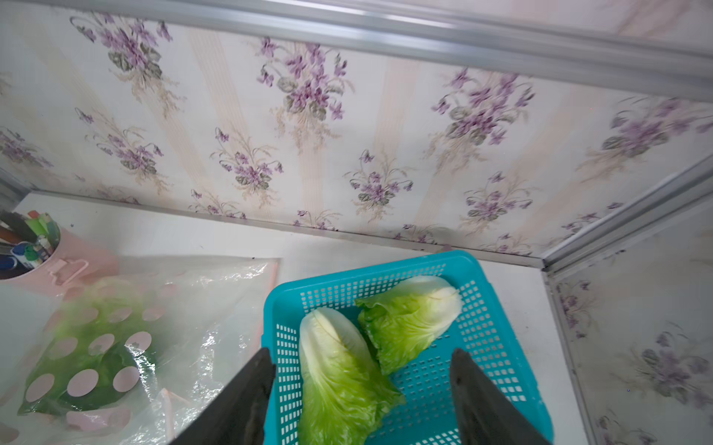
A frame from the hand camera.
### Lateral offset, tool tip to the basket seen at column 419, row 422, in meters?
0.093 metres right

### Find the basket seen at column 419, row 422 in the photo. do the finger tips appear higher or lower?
Higher

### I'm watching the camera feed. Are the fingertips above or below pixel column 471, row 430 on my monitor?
Above

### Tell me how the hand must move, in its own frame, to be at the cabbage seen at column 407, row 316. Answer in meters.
0.070 metres right / 0.202 metres down / 0.217 metres forward

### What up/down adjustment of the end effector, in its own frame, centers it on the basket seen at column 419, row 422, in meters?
0.350 metres down

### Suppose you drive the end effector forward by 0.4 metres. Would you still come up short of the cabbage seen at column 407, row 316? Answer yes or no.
No

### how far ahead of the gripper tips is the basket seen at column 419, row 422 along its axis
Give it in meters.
0.156 metres

